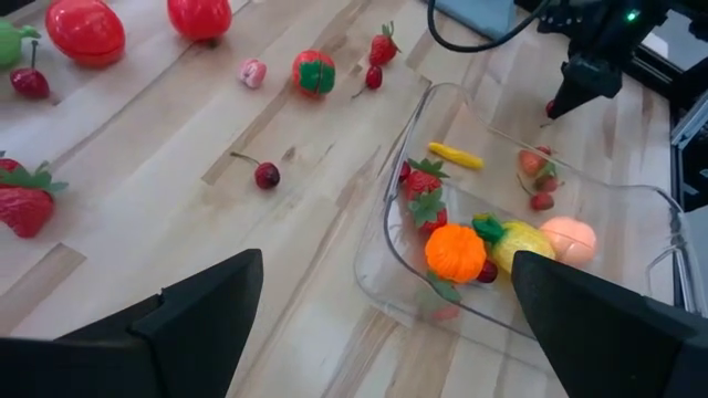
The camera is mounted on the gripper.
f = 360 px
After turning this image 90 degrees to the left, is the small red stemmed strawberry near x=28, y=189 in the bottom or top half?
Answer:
bottom
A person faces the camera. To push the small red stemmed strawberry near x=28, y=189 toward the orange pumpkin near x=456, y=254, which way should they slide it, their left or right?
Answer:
left
